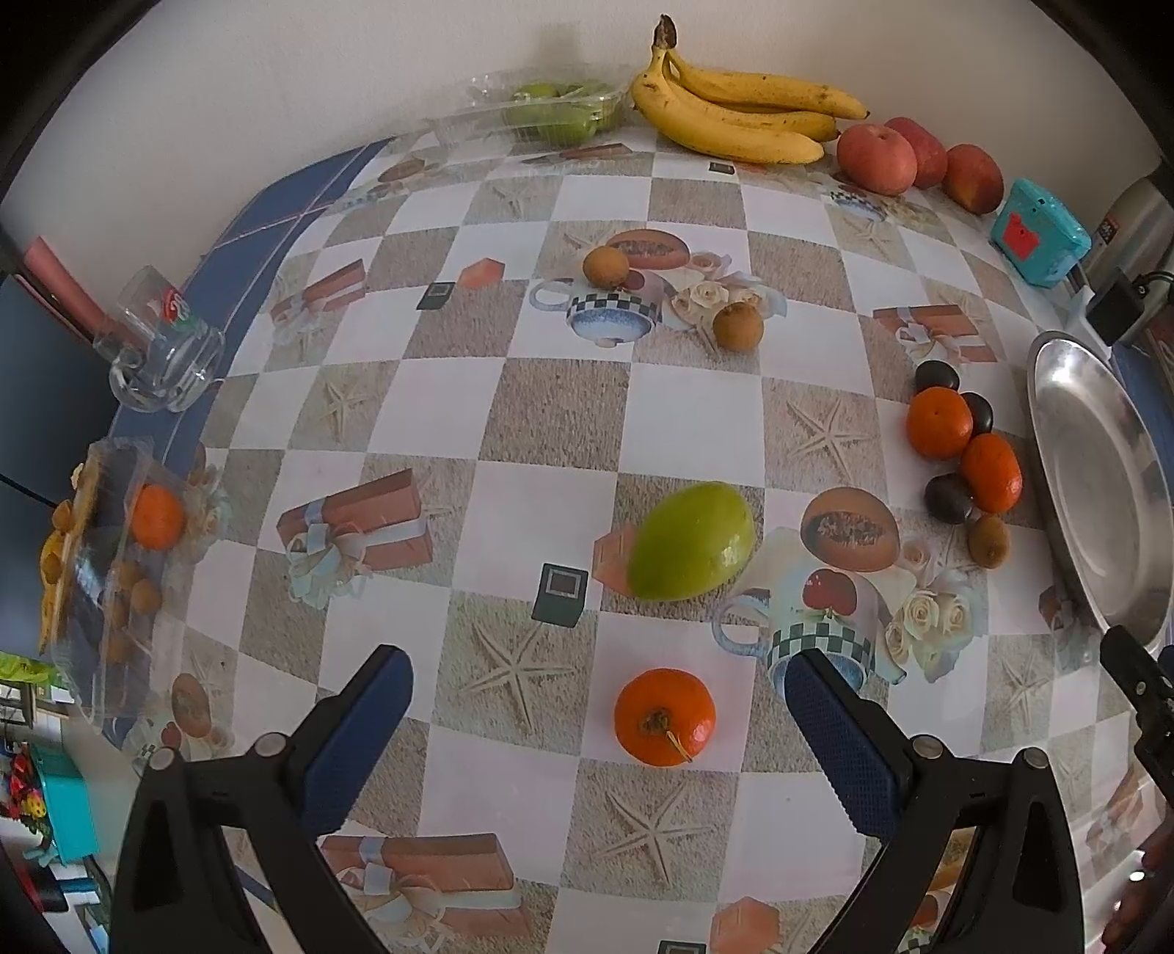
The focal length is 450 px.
After applying np.flipud to the image, which would appear lower, the green fruit near (695, 538) or the small brown fruit near (739, 326)?
the small brown fruit

If the photo were a map with north at the top, would the small brown fruit near (739, 326) be north of the green fruit near (695, 538)?
yes

Tap the green fruit near (695, 538) on its side farthest from the orange near (939, 422). Does it scoot right or left as the camera sees it?
right

In a horizontally flipped copy of this photo, is the green fruit near (695, 538) to the right or left of the orange near (939, 422)?
right

